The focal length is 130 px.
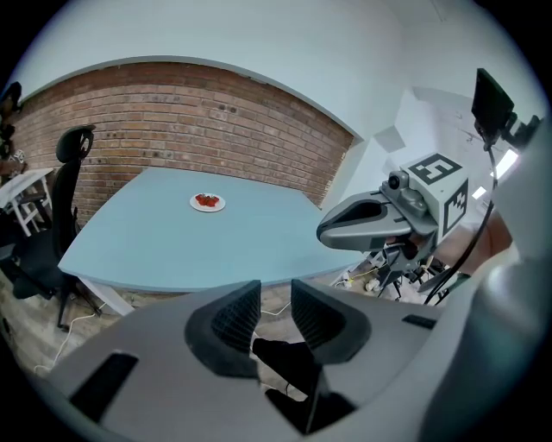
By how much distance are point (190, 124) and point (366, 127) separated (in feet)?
4.241

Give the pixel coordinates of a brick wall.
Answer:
(172, 122)

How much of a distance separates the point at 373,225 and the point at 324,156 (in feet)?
3.578

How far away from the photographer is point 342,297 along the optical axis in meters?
0.067

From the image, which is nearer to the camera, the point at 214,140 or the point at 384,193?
the point at 384,193

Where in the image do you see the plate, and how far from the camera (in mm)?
[209,204], 497 mm

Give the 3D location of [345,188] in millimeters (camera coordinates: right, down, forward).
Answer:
(623, -270, 1080)

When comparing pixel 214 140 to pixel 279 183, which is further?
pixel 279 183

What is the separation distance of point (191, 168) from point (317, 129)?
94.5 cm

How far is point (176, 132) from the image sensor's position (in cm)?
56.0

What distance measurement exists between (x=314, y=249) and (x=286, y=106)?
88.2cm

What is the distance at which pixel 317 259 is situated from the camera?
1.490ft

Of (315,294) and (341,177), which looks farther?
(341,177)

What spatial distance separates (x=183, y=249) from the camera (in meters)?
0.301

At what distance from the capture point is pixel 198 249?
12.68 inches

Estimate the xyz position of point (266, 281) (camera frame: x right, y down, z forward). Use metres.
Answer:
(-0.027, 0.165, 0.317)

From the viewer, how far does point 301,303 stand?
94 mm

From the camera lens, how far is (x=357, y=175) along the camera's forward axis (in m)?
1.023

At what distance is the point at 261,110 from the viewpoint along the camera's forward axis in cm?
66.6
